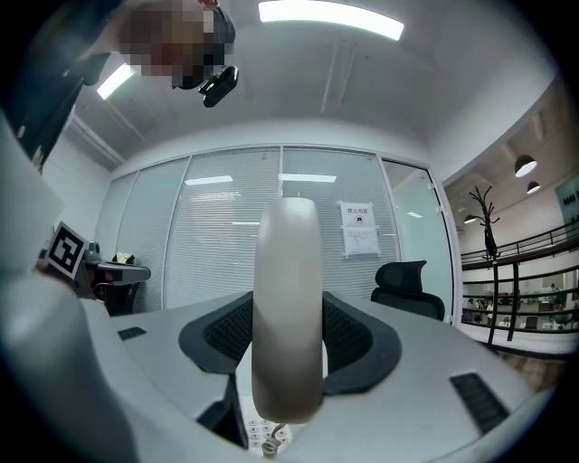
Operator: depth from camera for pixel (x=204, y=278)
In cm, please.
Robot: 99.2 centimetres
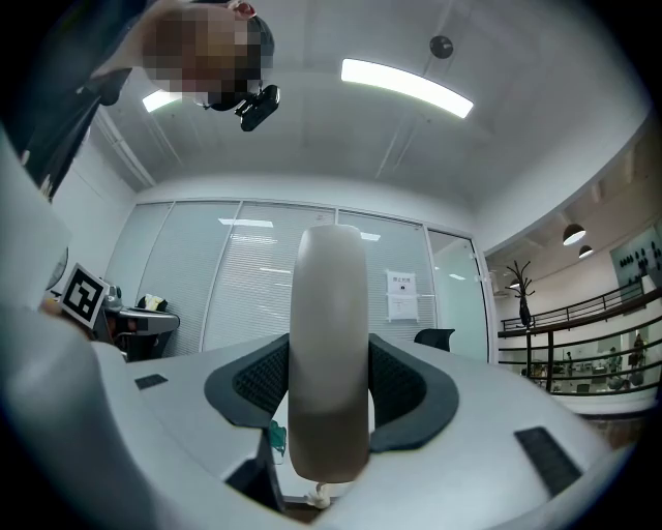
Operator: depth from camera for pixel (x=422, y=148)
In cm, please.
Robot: 181.7 centimetres
